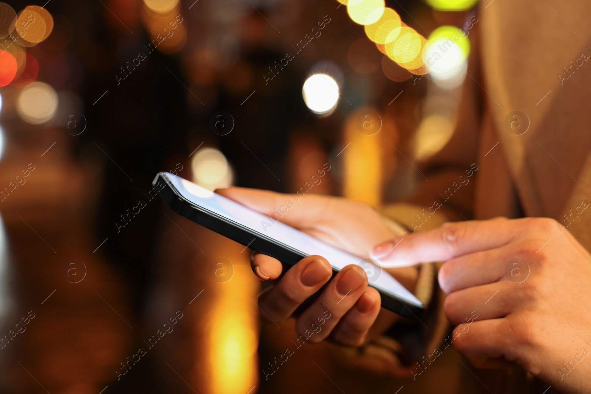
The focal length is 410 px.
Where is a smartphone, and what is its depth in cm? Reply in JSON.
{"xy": [274, 236], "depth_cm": 19.5}
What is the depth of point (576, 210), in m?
0.237
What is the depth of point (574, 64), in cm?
27.0
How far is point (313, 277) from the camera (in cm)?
19.8
